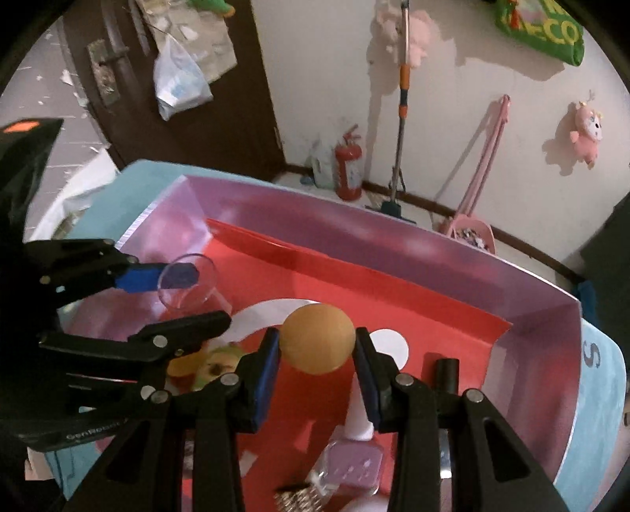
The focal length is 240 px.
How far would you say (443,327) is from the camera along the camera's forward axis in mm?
148

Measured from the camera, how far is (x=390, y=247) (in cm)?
13.8

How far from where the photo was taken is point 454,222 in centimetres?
90.8

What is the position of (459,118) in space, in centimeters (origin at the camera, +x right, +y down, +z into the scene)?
(56.2, -60.4, 67.3)

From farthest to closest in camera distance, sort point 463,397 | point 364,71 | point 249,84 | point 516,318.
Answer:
point 249,84 > point 364,71 > point 516,318 > point 463,397

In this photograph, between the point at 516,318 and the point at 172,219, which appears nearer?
the point at 516,318

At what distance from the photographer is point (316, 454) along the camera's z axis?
0.399 ft

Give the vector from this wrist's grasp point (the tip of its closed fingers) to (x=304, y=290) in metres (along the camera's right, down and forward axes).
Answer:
(-0.010, -0.024, 0.050)

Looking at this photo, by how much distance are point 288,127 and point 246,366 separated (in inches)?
52.74

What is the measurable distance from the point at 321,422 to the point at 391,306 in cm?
9.2

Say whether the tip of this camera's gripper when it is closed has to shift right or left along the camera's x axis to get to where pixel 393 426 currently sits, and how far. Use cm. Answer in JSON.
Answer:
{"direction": "right", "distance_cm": 2.4}

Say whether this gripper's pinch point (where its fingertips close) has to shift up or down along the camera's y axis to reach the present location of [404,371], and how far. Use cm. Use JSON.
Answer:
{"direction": "down", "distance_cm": 2.7}

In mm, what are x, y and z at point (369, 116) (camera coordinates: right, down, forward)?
(240, -690, 884)

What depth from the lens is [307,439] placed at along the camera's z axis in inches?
5.02

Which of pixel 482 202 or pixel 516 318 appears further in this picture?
pixel 482 202

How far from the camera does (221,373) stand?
0.122 meters

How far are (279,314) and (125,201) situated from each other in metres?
0.366

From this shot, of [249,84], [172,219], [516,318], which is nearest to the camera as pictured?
[516,318]

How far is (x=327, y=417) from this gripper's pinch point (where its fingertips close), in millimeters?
56

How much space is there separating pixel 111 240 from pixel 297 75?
1141 mm

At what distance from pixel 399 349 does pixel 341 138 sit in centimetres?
114.5

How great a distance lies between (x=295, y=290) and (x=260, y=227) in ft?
0.187

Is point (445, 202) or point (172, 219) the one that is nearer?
point (172, 219)

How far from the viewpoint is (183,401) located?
0.215ft

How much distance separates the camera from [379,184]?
1.180 m

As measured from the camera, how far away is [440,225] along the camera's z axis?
1083mm

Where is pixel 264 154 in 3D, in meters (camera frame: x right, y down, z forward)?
(-0.278, -0.647, 1.178)
